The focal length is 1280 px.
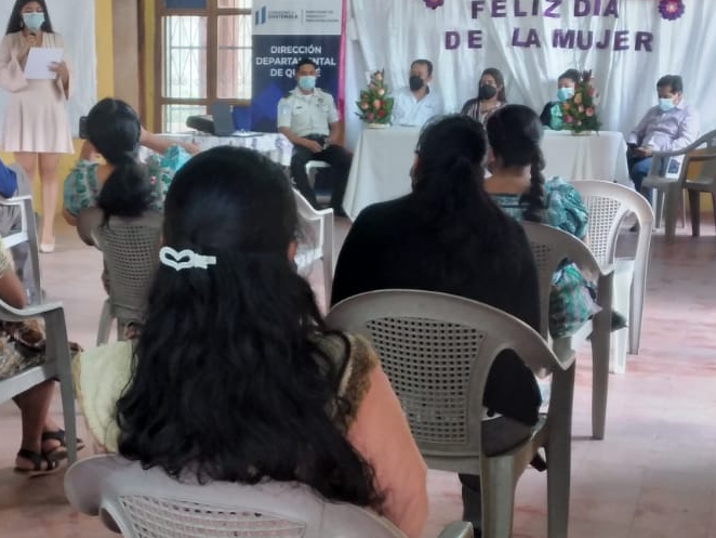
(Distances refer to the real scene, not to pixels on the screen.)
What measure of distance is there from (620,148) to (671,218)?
835 mm

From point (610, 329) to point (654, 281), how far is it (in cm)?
307

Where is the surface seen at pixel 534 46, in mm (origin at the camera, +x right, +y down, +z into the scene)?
(1318, -1679, 10185)

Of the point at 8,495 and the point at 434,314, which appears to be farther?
the point at 8,495

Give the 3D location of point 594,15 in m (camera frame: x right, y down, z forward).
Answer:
(1.73, -1.86, 10.02)

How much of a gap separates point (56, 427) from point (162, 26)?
7.31 m

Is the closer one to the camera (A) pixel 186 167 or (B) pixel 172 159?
(A) pixel 186 167

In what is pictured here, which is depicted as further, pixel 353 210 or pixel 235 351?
pixel 353 210

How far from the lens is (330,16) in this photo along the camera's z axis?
10.2 m

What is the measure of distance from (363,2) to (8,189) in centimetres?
565

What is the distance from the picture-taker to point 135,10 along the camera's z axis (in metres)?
11.0

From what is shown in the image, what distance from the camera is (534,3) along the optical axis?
10.1 m

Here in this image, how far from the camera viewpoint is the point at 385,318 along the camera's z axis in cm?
264

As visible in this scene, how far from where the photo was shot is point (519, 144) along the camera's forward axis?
3628 millimetres

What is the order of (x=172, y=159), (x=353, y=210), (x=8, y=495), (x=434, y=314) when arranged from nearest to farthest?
(x=434, y=314)
(x=8, y=495)
(x=172, y=159)
(x=353, y=210)

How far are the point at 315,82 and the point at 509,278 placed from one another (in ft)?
24.1

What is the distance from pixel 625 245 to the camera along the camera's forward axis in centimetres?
539

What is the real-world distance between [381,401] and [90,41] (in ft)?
26.8

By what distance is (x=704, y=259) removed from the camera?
817 cm

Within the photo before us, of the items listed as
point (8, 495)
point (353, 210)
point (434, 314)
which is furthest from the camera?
point (353, 210)

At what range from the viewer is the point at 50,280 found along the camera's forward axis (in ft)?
22.4

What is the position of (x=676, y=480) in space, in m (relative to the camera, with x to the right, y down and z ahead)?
(0.93, 0.62, 3.88)

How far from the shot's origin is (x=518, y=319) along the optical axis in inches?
105
